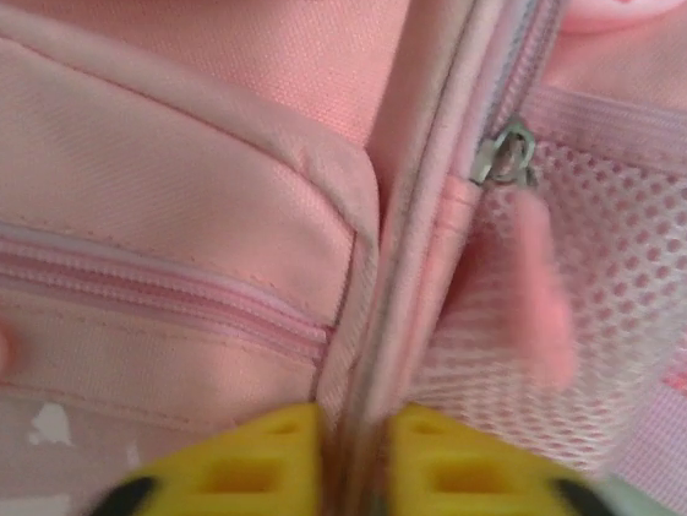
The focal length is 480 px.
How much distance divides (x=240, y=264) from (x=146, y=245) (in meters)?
0.02

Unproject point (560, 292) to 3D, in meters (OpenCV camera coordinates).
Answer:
(0.041, 0.007, 0.091)

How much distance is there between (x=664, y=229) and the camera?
8.5 cm

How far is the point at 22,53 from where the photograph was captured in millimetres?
83

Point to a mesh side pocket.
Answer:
(590,286)

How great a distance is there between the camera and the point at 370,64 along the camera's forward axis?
9.4 cm

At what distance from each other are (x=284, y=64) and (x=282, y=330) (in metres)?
0.05

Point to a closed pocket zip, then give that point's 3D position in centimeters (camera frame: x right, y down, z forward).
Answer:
(150, 292), at (-3.6, 0.6, 9.0)

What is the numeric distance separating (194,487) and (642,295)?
0.08 m

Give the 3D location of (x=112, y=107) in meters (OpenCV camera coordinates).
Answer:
(-0.040, -0.026, 0.083)

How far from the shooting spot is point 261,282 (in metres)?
0.09

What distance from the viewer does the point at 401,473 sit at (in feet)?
0.22

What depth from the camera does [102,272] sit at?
0.09 metres

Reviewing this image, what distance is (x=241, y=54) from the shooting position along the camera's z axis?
0.299ft

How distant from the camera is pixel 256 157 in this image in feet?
0.28

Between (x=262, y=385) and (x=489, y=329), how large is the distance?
4.6 cm
